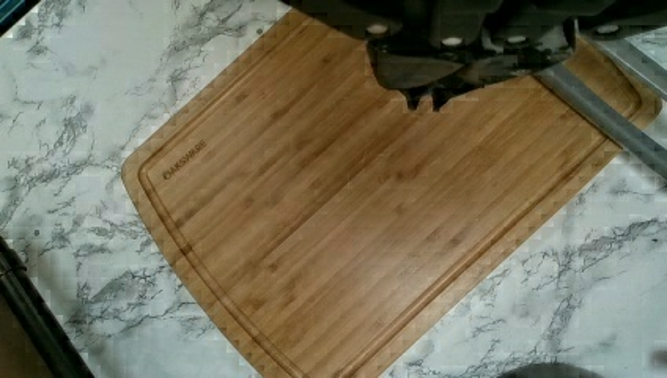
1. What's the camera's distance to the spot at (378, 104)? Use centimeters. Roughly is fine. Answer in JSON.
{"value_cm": 43}
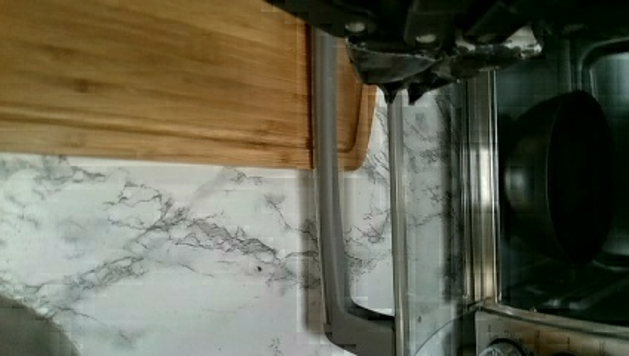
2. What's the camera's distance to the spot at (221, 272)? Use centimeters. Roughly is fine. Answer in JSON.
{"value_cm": 31}
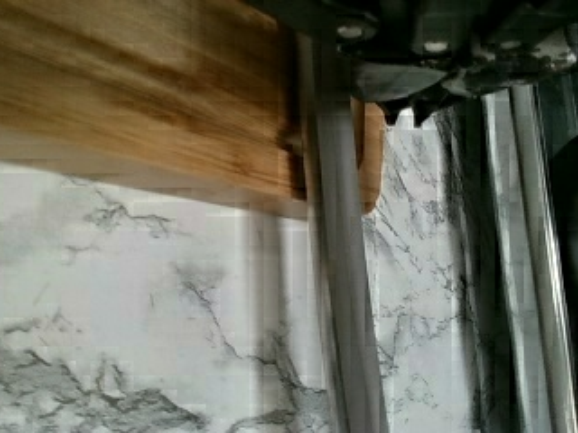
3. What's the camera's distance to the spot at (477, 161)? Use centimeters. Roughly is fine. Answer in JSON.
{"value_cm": 38}
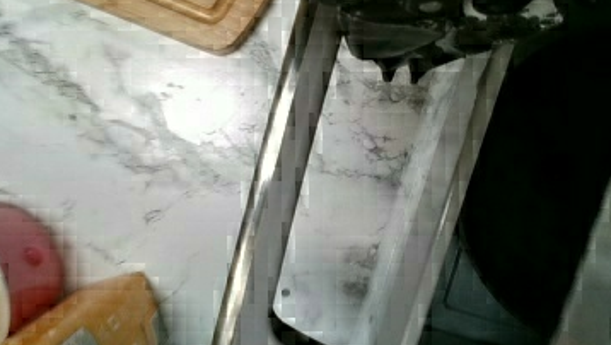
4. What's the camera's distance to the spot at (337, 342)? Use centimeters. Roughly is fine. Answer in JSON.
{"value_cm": 37}
